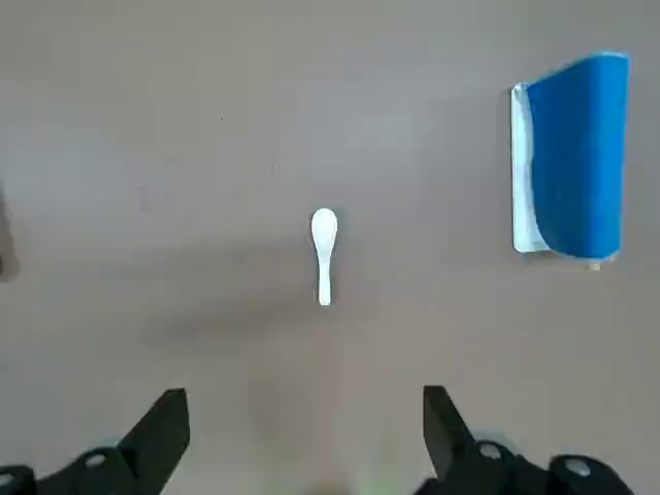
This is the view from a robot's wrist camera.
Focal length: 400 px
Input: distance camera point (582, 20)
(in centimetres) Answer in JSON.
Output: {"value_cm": 53.2}
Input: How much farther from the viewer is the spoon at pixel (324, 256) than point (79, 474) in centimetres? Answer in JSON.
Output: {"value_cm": 48.9}
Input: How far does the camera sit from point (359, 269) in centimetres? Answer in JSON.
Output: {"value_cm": 59.5}
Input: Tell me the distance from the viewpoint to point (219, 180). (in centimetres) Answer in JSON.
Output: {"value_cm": 57.4}
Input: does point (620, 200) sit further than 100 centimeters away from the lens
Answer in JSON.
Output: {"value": false}
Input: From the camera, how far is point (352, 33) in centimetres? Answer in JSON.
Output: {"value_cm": 53.7}
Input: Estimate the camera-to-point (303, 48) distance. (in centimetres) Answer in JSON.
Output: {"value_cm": 54.1}
